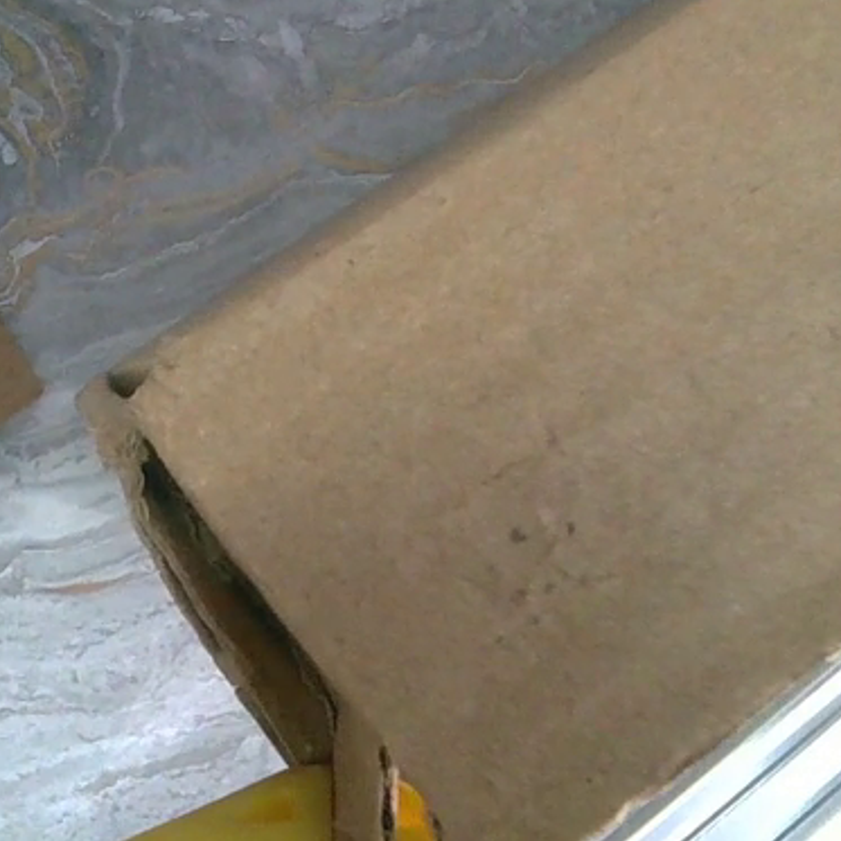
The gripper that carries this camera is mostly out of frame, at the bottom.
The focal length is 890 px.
1. How far apart are the jaw tips and the paper box @ <600, 395>? Report lengths in mm.
52
